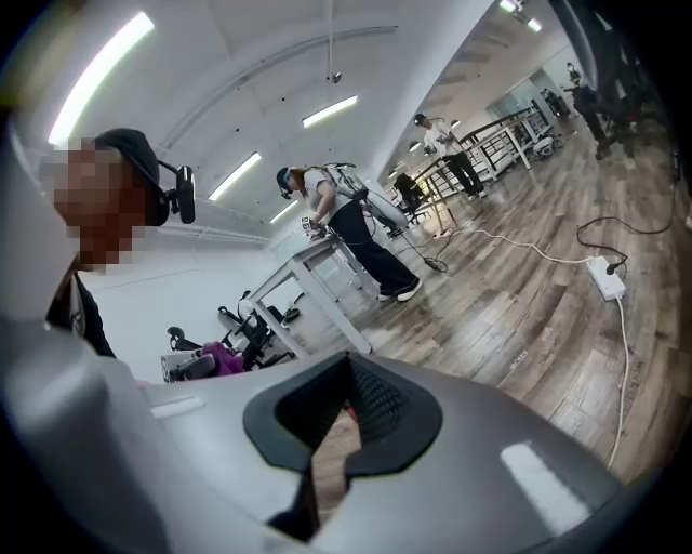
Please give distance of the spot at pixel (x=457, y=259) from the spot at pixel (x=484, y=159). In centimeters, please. approx 258.7 cm
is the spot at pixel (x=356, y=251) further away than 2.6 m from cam no
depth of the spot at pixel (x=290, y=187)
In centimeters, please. It's about 118.0 cm away.
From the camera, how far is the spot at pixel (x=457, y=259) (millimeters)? Looks like 1164 mm.
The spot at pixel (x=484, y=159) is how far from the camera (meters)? 2.049 m, roughly.
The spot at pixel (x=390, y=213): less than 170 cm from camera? yes
